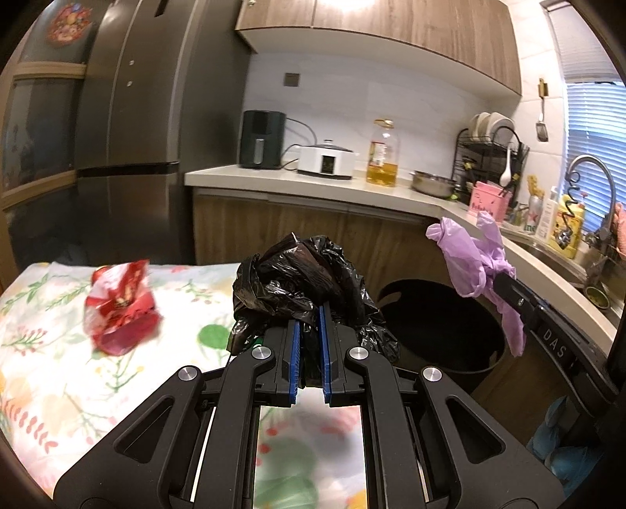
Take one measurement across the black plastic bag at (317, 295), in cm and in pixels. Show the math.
Real size ≈ 7.5 cm
Edge pixels: (233, 292), (371, 298)
Apparent size = √((371 - 233)² + (298 - 292)²) = 138 px
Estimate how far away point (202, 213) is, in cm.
89.1
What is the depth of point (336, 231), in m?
0.879
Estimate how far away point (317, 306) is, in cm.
11.1
